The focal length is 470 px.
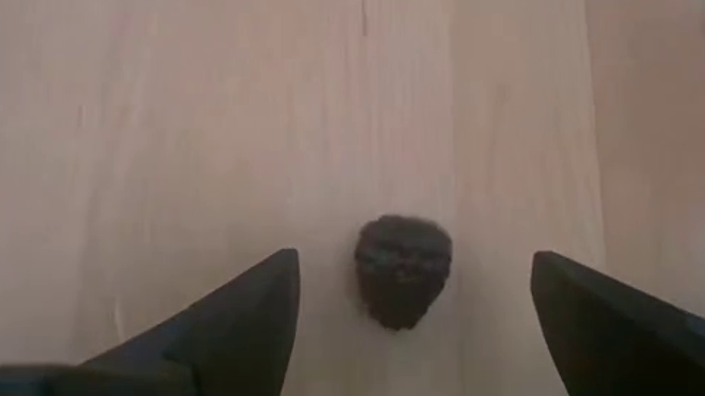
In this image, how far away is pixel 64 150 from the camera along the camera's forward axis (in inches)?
4.62

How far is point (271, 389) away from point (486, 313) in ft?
0.216

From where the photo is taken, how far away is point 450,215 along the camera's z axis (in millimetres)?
134

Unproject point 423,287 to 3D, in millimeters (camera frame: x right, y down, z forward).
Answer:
(18, 23, 120)

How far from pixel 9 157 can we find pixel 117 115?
0.087ft

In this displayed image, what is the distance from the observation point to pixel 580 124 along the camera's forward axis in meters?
0.148

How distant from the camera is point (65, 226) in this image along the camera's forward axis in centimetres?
11.5

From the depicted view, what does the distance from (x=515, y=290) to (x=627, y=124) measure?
69 mm

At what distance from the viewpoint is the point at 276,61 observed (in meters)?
0.131

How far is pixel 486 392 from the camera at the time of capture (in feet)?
0.424

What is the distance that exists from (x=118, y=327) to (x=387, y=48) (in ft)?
0.340

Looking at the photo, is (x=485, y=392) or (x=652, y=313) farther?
(x=485, y=392)

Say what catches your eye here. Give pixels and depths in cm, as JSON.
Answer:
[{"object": "dark blackberry", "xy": [404, 271], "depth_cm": 11.9}]

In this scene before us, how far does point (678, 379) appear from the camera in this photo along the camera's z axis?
0.060m

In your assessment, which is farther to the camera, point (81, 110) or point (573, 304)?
point (81, 110)

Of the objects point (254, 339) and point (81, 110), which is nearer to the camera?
point (254, 339)

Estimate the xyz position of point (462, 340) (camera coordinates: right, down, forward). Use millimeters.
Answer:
(31, 40, 130)

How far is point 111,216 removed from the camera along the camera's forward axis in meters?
0.118
